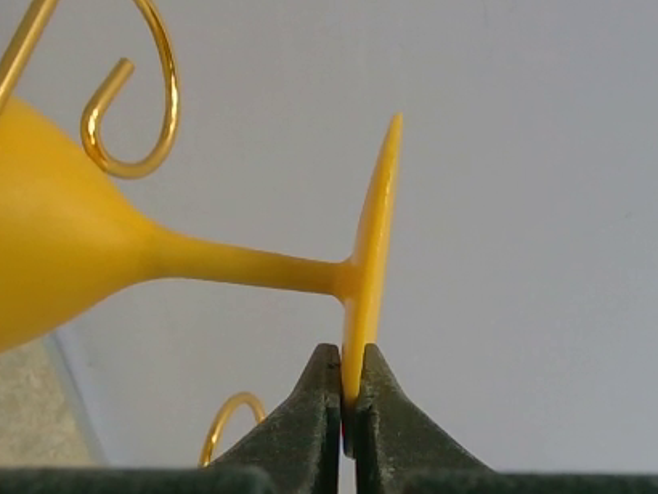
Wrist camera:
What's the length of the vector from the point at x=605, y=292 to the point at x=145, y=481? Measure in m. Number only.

0.410

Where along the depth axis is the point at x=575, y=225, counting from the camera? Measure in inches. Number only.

15.1

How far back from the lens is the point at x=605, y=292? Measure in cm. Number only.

39.8

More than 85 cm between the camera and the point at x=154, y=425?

No.

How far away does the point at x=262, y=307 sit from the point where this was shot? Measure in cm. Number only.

48.2

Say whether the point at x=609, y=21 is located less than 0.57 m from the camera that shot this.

Yes.

